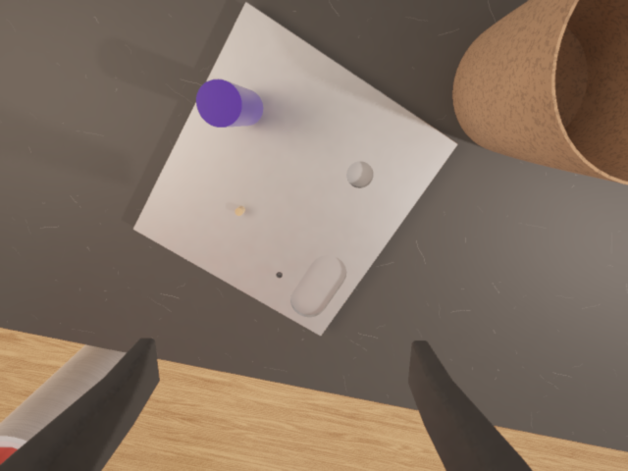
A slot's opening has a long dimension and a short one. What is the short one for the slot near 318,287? 3 centimetres
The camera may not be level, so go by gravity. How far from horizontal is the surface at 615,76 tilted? 88 degrees
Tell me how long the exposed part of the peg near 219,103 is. 7 centimetres
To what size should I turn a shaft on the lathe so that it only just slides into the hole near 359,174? 2 centimetres
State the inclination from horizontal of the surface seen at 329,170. 0 degrees
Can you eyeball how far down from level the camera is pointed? 73 degrees
